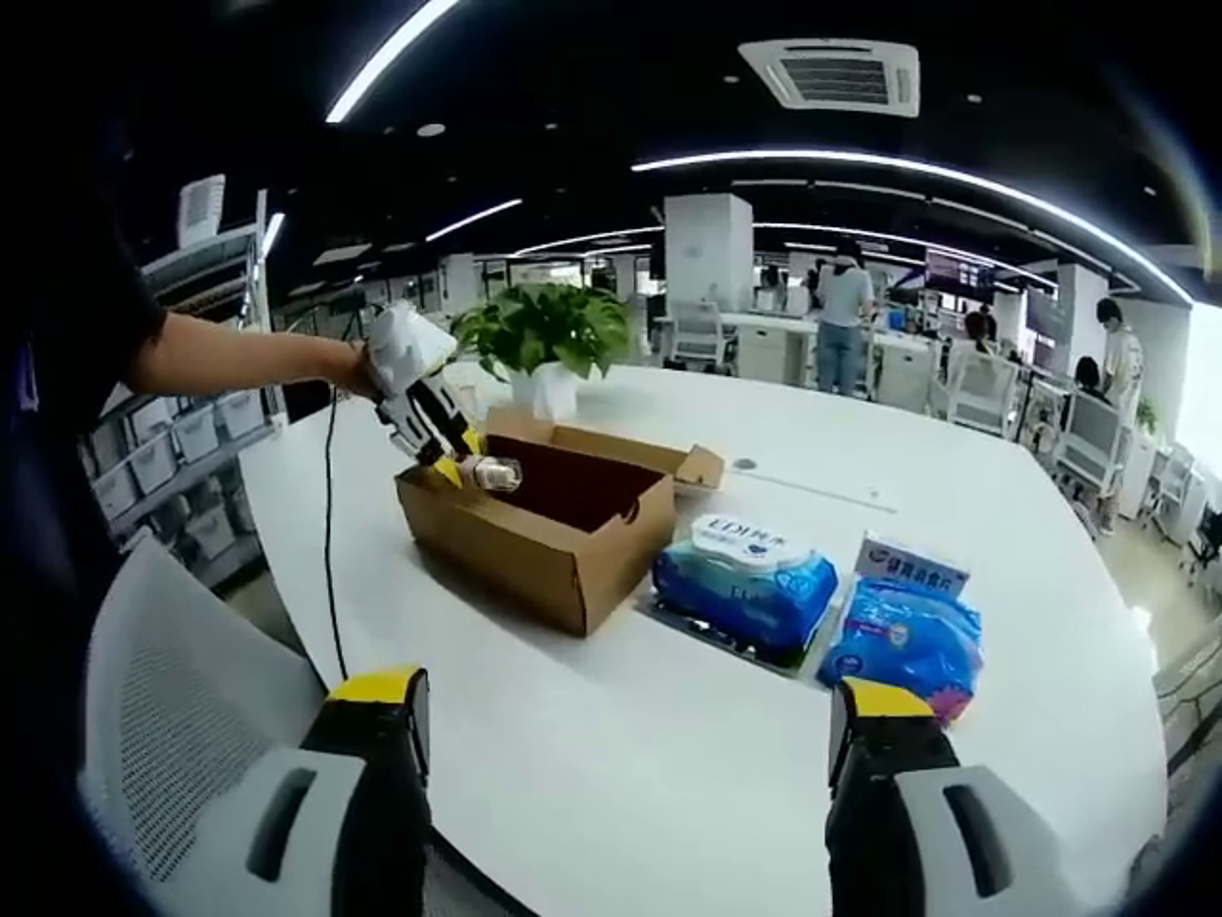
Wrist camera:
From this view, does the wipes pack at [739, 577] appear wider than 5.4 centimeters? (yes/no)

yes

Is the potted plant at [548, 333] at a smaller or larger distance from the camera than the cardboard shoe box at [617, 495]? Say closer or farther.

farther

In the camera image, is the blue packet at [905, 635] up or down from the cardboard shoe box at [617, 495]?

down

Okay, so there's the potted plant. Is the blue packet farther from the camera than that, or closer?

closer

